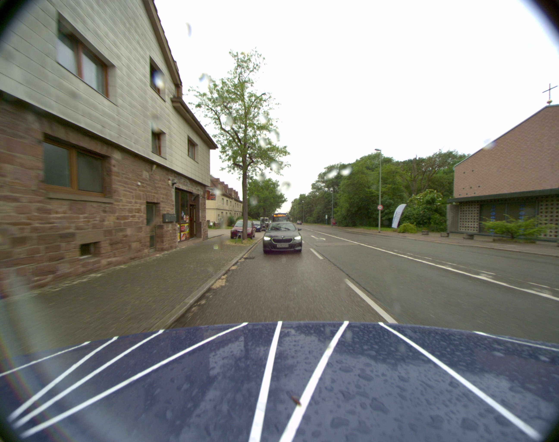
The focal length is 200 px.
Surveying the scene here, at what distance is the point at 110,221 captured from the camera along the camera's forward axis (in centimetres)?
572

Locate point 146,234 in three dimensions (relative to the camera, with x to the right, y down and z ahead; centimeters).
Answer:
(-488, 41, 712)

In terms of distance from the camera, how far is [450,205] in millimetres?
22756

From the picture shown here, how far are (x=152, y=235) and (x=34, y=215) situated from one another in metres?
4.22

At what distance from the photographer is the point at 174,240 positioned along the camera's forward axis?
9.16 metres

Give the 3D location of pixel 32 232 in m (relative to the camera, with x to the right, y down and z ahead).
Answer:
(-4.89, 0.18, 3.86)

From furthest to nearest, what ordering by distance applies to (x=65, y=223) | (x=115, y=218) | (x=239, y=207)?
(x=239, y=207) > (x=115, y=218) > (x=65, y=223)

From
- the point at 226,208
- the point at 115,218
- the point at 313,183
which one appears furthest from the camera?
the point at 313,183

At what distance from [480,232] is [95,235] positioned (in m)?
30.1

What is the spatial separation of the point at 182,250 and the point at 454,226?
28.2 metres

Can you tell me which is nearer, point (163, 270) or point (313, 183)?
point (163, 270)

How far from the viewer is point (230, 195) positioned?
43.0m

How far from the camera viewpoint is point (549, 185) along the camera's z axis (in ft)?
59.0

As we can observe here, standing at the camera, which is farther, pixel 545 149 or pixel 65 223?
pixel 545 149

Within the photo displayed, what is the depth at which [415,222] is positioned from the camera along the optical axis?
26.0 metres

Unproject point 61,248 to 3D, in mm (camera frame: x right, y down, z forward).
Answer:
(-4764, 558, 4275)

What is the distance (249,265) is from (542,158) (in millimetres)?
28979

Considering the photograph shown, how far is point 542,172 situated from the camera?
60.5ft

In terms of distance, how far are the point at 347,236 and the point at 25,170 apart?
18748 millimetres

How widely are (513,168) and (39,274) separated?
3440 centimetres

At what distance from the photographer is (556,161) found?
1750cm

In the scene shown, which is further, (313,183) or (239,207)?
(313,183)

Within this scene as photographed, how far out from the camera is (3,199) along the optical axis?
3437 millimetres
